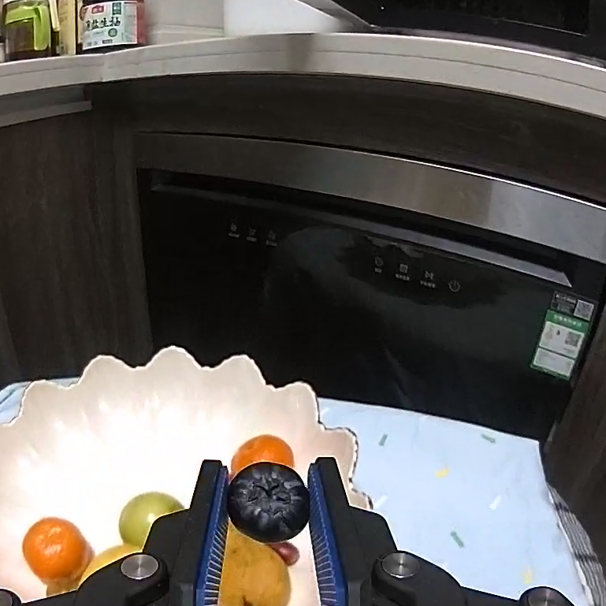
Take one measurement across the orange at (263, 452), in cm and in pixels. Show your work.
True span ≈ 4.2 cm
Endpoints: (233, 456), (292, 449)
Apparent span = √((292 - 233)² + (456 - 449)²) = 59 px
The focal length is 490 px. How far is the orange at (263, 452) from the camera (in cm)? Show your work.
Distance from the camera = focal length · true span / apparent span = 490 · 4.2 / 59 = 34.9 cm
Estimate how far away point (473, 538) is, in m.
0.320
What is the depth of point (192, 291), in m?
0.669
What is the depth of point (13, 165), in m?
0.508
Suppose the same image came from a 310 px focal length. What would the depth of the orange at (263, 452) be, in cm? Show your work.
Distance from the camera = focal length · true span / apparent span = 310 · 4.2 / 59 = 22.1 cm
